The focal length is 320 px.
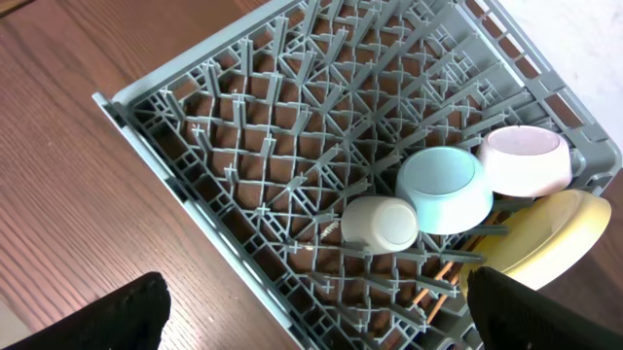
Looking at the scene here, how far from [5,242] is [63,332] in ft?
1.407

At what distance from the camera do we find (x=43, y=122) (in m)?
0.387

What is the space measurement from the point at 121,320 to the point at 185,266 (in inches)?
13.53

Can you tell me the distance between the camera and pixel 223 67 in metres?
0.432

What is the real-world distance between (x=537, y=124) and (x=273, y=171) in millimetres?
425

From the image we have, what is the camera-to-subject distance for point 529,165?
38.7 centimetres

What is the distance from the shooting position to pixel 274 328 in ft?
1.306

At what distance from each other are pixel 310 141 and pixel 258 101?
0.292 ft

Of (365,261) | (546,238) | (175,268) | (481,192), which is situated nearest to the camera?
(546,238)

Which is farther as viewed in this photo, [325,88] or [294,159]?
[325,88]

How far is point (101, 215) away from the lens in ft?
1.255

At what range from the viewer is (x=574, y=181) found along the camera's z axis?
47.3cm

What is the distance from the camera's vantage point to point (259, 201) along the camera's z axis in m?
0.413

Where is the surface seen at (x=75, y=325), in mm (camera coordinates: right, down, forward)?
(-49, 31, 64)

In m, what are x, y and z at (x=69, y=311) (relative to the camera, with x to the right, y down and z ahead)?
(-0.282, 0.158, 0.361)

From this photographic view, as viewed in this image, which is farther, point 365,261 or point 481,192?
point 365,261

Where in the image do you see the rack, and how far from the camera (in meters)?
(243, 175), 0.418 meters

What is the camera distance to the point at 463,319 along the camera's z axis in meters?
0.391
